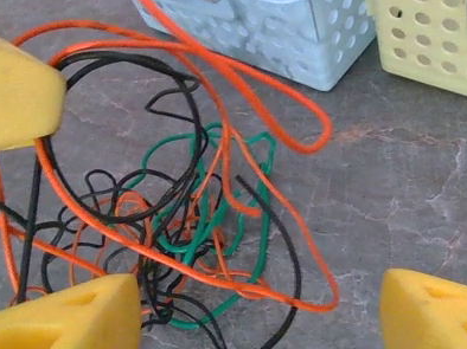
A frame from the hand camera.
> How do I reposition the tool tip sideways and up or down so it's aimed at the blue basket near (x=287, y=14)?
right: 0.7 inches, up: 0.5 inches
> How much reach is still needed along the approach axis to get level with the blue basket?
about 7.2 inches
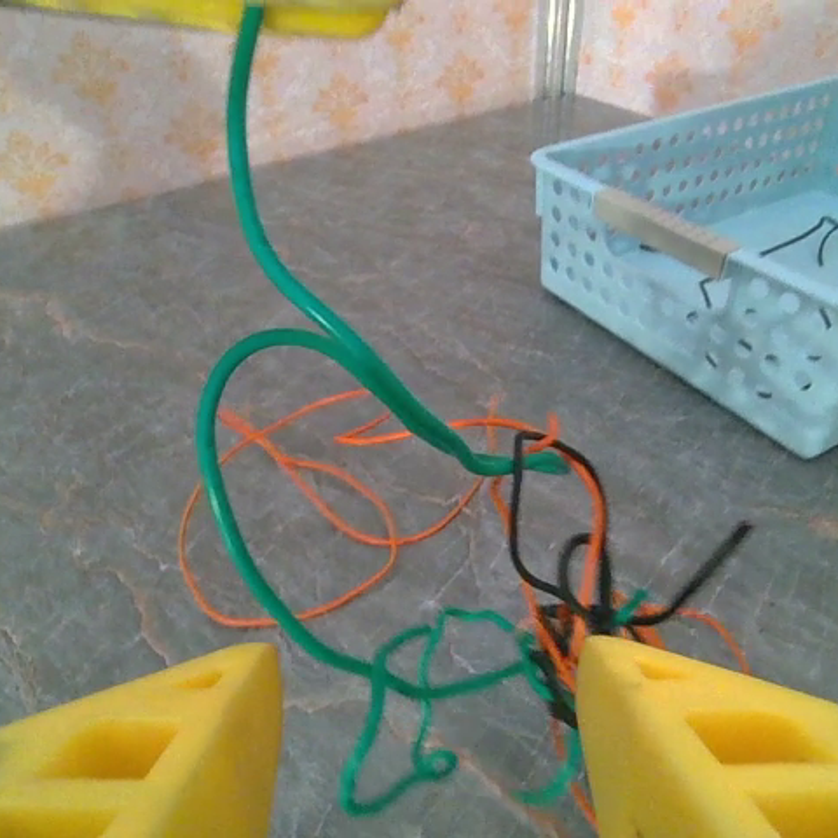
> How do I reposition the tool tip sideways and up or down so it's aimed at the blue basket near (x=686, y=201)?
right: 6.9 inches, up: 0.0 inches
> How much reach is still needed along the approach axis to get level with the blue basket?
about 15.9 inches
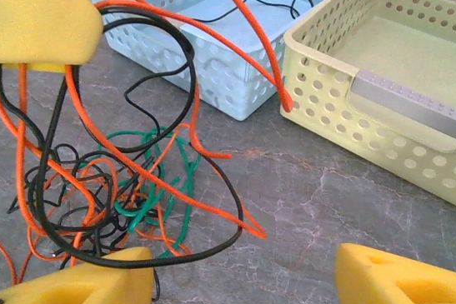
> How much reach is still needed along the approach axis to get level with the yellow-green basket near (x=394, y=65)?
about 12.1 inches
